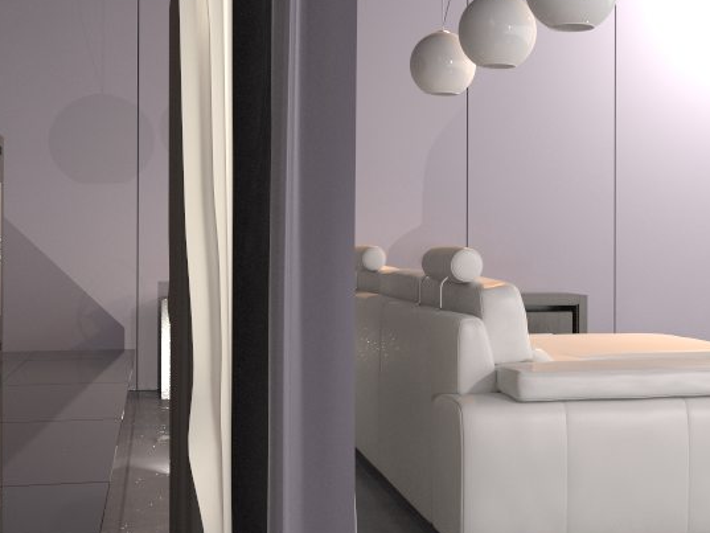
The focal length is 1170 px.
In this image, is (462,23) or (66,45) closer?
(462,23)

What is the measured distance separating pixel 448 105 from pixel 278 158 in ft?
19.8

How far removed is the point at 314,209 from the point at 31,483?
171cm

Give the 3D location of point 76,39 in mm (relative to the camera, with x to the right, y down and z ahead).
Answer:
(-1605, -1320, 6954)

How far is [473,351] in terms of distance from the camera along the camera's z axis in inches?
126

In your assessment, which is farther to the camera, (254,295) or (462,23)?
(462,23)

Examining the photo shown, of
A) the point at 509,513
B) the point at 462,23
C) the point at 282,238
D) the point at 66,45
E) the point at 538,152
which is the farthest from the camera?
the point at 538,152

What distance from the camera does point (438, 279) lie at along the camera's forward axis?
12.1 ft

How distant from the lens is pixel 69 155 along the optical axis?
696 cm

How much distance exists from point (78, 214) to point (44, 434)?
355 cm

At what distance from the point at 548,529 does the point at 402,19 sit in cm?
477

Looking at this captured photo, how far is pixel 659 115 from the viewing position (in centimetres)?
756

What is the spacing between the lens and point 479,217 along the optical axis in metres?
7.37

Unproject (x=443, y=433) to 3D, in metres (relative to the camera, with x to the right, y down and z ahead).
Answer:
(0.24, 0.45, 3.17)

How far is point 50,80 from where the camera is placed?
6934 mm

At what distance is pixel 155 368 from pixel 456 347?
4.14 metres

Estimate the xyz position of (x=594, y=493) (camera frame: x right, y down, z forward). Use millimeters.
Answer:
(633, 603, 3069)

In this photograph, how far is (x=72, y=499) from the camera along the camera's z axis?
268 centimetres

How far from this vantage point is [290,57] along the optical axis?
1387 mm

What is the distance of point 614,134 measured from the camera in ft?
24.6

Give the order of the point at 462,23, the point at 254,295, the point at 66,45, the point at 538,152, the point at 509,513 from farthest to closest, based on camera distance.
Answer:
the point at 538,152
the point at 66,45
the point at 462,23
the point at 509,513
the point at 254,295

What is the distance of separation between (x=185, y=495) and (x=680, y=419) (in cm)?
209

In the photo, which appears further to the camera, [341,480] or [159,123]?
[159,123]
